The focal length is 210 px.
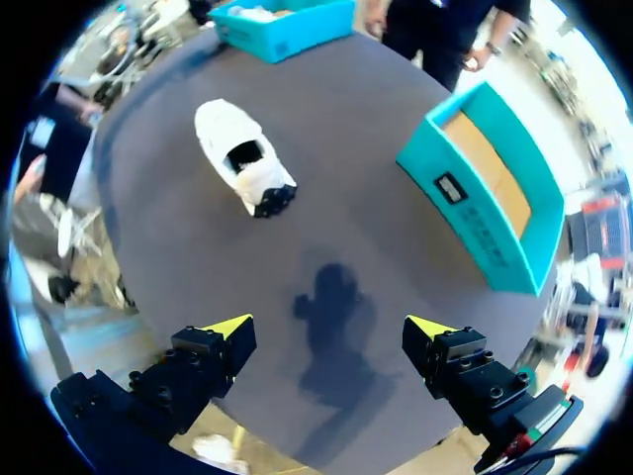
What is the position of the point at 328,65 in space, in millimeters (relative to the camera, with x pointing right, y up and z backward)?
(-4, 447, -384)

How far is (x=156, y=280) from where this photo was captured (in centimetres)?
32.5

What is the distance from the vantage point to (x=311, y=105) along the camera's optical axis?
37.2cm

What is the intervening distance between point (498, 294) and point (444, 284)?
7.28 inches

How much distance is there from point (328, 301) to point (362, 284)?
0.212 feet

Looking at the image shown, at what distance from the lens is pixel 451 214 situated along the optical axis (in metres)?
0.343

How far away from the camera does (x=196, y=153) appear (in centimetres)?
35.0

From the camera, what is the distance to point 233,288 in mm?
338

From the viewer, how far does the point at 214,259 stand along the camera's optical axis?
0.339 meters

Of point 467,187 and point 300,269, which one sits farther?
point 300,269

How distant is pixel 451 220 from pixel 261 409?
55.0 cm

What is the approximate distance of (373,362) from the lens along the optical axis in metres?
0.342

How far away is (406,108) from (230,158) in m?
0.394

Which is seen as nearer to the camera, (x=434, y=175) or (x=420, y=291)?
(x=434, y=175)

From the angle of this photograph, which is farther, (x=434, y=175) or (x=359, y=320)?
(x=359, y=320)

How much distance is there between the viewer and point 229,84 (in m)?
0.366

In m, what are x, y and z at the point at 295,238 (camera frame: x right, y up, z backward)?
(-0.060, 0.007, -0.351)

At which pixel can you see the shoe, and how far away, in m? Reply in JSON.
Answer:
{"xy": [244, 159], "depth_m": 0.312}
